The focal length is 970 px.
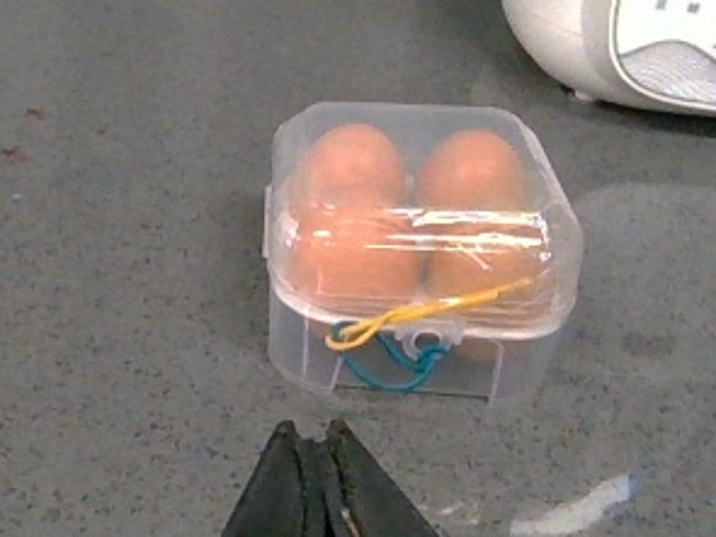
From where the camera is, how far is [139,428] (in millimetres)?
299

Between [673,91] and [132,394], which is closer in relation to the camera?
[132,394]

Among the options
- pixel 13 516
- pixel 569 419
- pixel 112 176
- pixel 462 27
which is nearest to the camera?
pixel 13 516

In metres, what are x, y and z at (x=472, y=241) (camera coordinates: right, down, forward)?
(0.035, -0.008, 0.311)

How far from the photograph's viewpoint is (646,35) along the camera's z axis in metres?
0.51

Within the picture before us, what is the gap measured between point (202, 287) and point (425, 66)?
0.28 meters

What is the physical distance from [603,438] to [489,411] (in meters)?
0.04

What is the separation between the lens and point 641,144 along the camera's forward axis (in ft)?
1.74

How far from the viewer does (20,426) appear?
29.2cm

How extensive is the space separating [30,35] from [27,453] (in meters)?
0.36

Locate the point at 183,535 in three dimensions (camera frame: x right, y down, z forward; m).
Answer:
(-0.049, 0.075, 0.267)

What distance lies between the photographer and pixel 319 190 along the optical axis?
330 mm

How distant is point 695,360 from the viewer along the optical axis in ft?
1.23

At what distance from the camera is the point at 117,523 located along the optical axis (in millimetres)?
267

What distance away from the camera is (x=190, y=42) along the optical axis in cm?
58.7

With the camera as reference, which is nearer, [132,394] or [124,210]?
[132,394]

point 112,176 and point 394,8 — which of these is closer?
point 112,176

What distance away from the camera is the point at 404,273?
12.14 inches

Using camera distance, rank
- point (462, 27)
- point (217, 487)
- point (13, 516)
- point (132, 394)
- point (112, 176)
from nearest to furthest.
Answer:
point (13, 516)
point (217, 487)
point (132, 394)
point (112, 176)
point (462, 27)

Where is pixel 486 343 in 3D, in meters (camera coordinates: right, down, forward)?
(0.040, 0.024, 0.320)

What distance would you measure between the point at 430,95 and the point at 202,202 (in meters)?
0.18

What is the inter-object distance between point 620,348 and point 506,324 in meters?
0.07

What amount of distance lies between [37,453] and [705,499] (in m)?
0.20
